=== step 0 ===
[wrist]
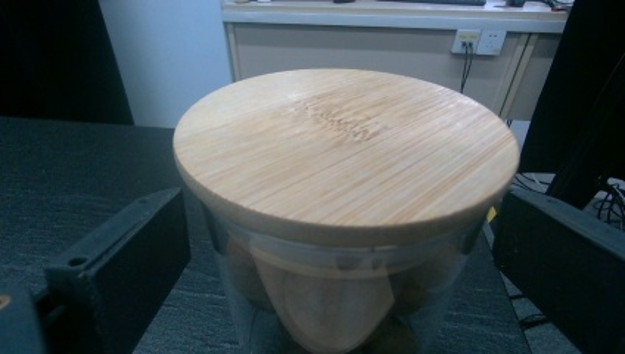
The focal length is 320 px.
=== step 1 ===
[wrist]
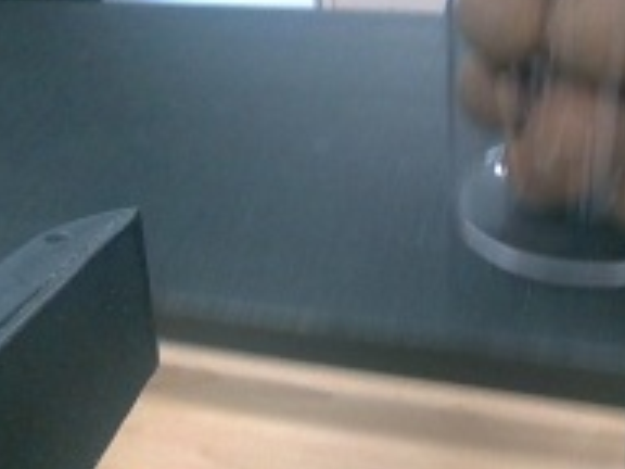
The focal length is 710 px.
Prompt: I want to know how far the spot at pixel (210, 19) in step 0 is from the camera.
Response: 1.38 meters

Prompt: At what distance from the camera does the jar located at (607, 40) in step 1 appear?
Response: 0.13 meters

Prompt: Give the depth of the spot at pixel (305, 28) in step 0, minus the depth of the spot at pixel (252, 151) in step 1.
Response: 1.11 meters

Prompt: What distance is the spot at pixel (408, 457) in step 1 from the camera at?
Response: 0.37 meters

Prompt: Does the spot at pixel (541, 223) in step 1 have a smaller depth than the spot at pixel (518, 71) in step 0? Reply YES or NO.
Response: YES

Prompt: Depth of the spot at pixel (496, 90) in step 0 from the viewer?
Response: 1.35 meters

